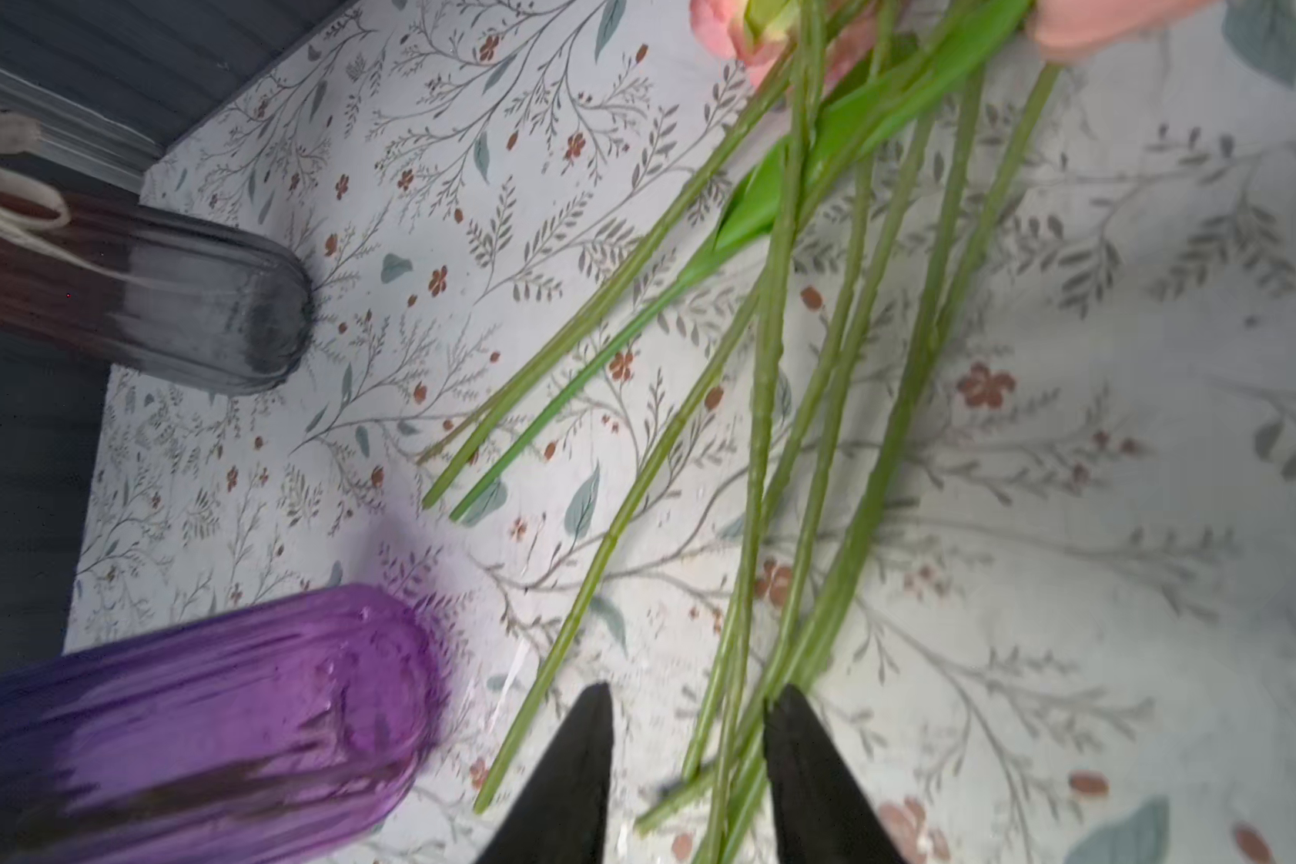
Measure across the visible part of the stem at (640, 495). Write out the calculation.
True span ≈ 24.0 cm
Endpoints: (473, 806), (751, 290)
Apparent span = sqrt((751 - 473)^2 + (806 - 290)^2) = 586 px
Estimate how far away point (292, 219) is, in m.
0.389
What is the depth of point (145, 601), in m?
0.415
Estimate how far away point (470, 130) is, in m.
0.301
